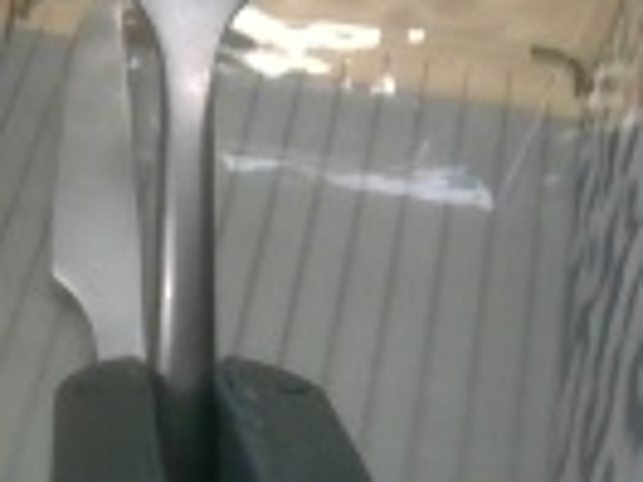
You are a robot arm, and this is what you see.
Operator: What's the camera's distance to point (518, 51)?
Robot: 288 mm
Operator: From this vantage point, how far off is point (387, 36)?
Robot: 288 mm
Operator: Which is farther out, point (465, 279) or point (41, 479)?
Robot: point (465, 279)
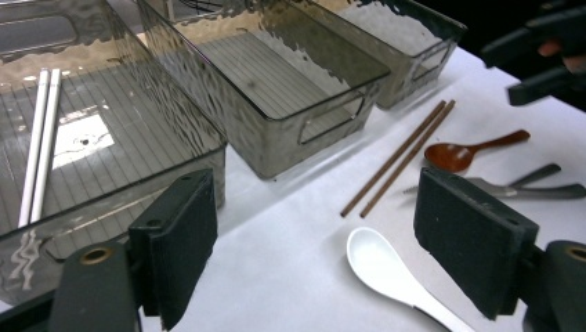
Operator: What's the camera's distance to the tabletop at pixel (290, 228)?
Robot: 255 mm
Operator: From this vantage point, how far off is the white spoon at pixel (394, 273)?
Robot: 234 mm
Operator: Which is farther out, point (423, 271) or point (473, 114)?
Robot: point (473, 114)
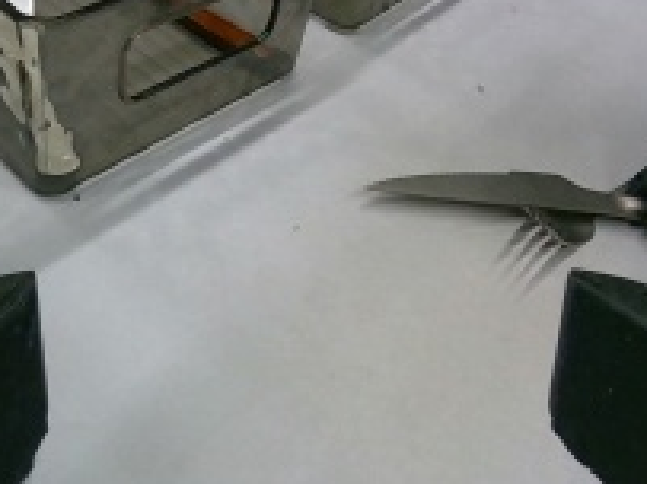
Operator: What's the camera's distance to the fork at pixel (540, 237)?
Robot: 308 mm
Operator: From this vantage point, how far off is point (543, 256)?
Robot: 301 mm
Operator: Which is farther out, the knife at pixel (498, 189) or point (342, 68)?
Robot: point (342, 68)
